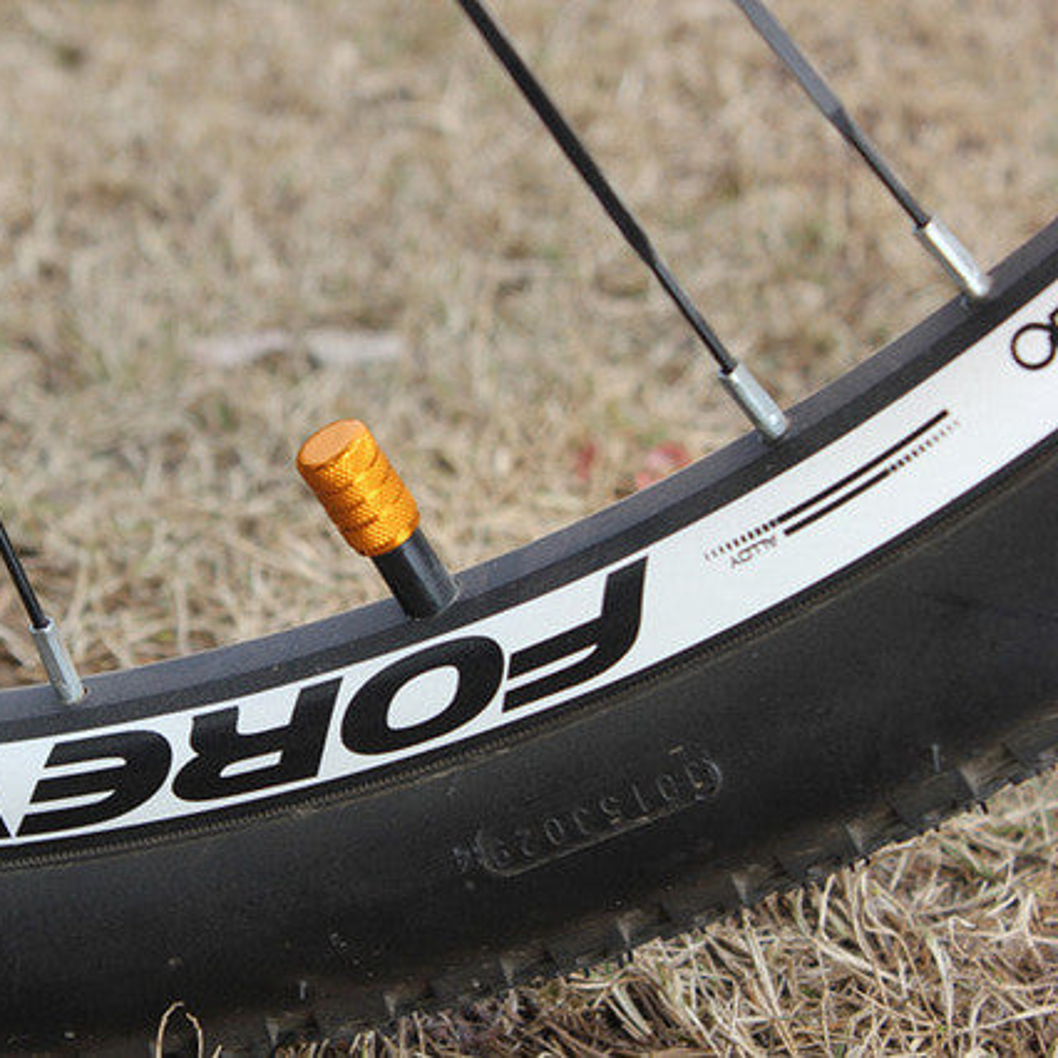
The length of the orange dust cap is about 0.6in.
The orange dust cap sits 12.2in from the camera.
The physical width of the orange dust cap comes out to 0.4in.
